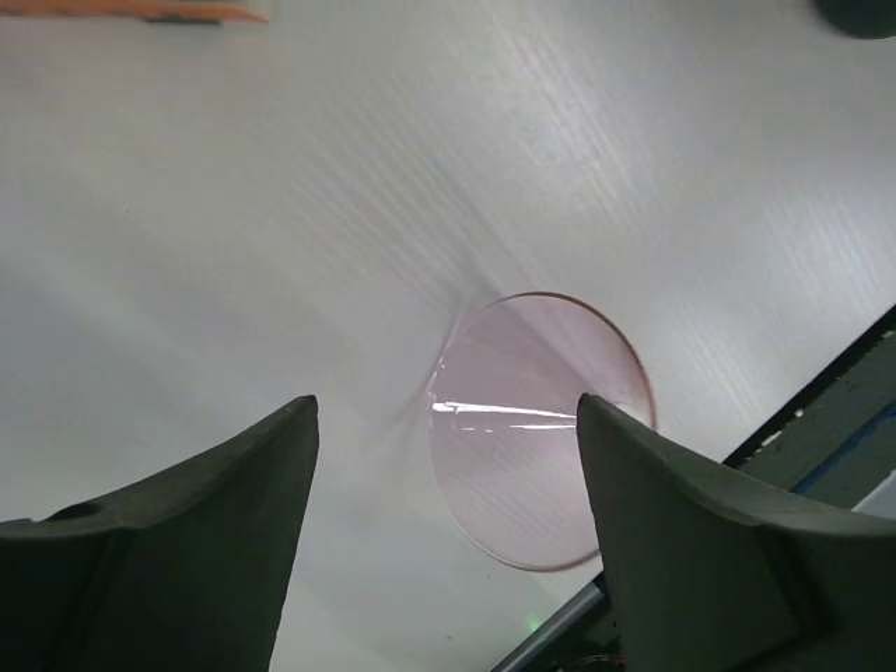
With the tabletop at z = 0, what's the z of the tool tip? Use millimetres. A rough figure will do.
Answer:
109
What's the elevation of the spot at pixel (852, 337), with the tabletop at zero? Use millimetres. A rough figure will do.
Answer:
0
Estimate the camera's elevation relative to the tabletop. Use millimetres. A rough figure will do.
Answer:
236
